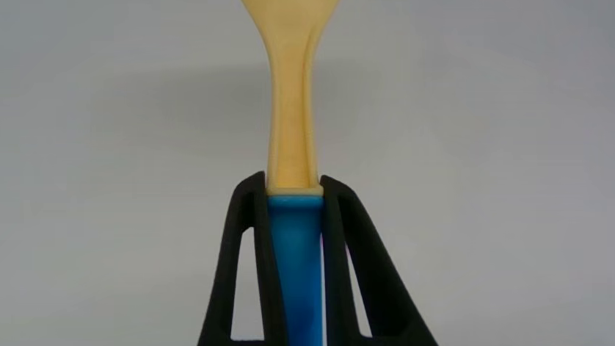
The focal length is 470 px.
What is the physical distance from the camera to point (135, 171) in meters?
0.213

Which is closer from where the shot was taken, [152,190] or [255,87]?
[152,190]

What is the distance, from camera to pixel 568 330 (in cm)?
21.7

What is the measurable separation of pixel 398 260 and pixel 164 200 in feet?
0.360

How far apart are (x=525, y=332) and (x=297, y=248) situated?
149mm

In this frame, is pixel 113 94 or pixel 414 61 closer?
pixel 113 94

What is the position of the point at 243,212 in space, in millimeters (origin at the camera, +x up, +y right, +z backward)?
(-10, -16, -112)

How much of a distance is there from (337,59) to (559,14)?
0.134m

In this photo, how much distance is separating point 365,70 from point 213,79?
78 millimetres

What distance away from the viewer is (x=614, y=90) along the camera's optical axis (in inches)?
10.71

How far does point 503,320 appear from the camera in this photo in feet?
0.702

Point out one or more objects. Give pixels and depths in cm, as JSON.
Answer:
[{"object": "spoon", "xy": [293, 103], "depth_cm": 12.7}]

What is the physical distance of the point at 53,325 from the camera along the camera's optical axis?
0.598 feet

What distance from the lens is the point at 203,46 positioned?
24.3 centimetres

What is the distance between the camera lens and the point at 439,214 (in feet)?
0.750

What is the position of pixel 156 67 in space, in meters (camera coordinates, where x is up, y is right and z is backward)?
(0.052, -0.076, -0.235)

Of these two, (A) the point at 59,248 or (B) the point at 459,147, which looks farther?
(B) the point at 459,147

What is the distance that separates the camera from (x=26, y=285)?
0.186 meters
